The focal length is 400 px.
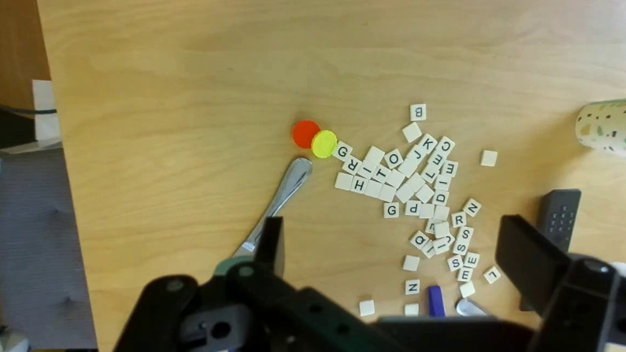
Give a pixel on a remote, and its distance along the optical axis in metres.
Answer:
[559,217], 0.509 metres

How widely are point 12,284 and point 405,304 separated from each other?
2.384ft

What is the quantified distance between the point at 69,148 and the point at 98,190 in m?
0.05

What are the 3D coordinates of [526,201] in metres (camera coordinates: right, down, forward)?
(0.280, 0.034, 0.519)

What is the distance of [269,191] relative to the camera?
18.09 inches

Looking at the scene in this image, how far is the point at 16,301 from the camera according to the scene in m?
0.76

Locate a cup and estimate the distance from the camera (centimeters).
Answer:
(617, 130), 44.0 centimeters

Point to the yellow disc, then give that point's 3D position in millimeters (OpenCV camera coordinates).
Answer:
(325, 145), at (14, -34, 448)

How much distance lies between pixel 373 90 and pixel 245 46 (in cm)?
15.0

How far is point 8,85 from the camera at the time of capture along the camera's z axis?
3.814ft

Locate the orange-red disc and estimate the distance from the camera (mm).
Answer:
(305, 133), 441 mm

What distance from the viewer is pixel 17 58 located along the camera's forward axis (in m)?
1.15

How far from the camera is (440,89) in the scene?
18.49 inches

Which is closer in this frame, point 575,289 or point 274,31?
point 575,289

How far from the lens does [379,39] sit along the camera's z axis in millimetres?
447

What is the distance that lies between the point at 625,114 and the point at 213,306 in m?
0.50

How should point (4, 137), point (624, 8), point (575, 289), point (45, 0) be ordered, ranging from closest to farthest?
1. point (575, 289)
2. point (45, 0)
3. point (624, 8)
4. point (4, 137)

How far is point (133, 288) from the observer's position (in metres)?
0.46

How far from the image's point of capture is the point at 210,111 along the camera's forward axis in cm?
43.4

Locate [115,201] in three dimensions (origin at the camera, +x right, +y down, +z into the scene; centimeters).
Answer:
(-21.6, 2.8, 43.9)

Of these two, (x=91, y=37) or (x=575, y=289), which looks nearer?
(x=575, y=289)
